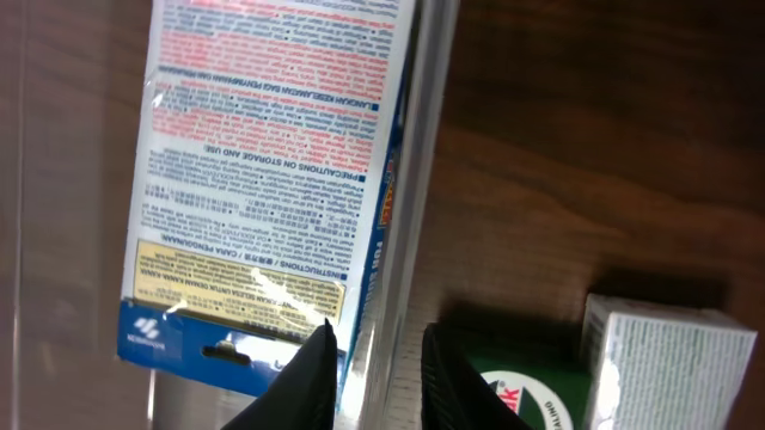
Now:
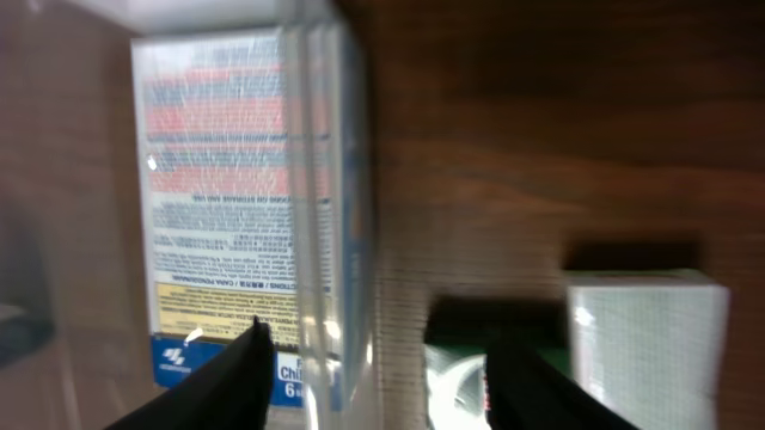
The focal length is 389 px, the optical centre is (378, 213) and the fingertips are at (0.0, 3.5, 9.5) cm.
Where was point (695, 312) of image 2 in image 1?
[727, 355]
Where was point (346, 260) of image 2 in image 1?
[369, 248]
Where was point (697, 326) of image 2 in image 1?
[726, 369]
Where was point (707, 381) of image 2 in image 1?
[722, 425]
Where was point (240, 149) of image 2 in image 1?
[276, 101]
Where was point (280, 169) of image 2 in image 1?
[318, 132]
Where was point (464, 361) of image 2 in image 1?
[486, 376]
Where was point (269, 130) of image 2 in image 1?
[315, 85]
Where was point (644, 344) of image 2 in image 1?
[670, 380]
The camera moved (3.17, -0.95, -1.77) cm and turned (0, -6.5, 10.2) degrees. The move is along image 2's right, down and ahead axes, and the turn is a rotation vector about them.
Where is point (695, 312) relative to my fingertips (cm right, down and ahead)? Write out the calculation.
Same point in image 1: (727, 355)
Lens distortion: small
With the camera's turn undone = (727, 355) rotated by (0, 6.5, -10.2) degrees = (839, 296)
Parallax in x = 839 − 695 = 144 px
Pixels from centre = 839 − 378 = 461 px
Depth = (focal length × move right − pixels from centre × move ahead) ÷ parallax = (389 × 3.17 − 461 × (-1.77)) ÷ 144 = (1233.13 − (-815.97)) ÷ 144 = 2049.1 ÷ 144 = 14.2 cm
Right of the camera ≈ 11.7 cm
Down from the camera ≈ 3.7 cm
From the fingertips = (right, down, depth) − fingertips = (11.7, 3.7, 14.2) − (0.0, 3.5, 9.5) = (11.7, 0.2, 4.7) cm
Between the fingers? no
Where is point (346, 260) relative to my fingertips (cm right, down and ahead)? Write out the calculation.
Same point in image 1: (369, 248)
Lens distortion: small
With the camera's turn undone = (369, 248) rotated by (0, 6.5, -10.2) degrees = (419, 245)
Parallax in x = 419 − 346 = 73 px
Pixels from centre = 419 − 378 = 41 px
Depth = (focal length × move right − pixels from centre × move ahead) ÷ parallax = (389 × 3.17 − 41 × (-1.77)) ÷ 73 = (1233.13 − (-72.57)) ÷ 73 = 1305.7 ÷ 73 = 17.9 cm
Right of the camera = (x − centre x) × depth ÷ focal length = (346 − 378) × 17.9 ÷ 389 = -1.5 cm
Down from the camera = (y − centre y) × depth ÷ focal length = (260 − 213) × 17.9 ÷ 389 = 2.2 cm
From the fingertips = (right, down, depth) − fingertips = (-1.5, 2.2, 17.9) − (0.0, 3.5, 9.5) = (-1.5, -1.3, 8.4) cm
Between the fingers? no
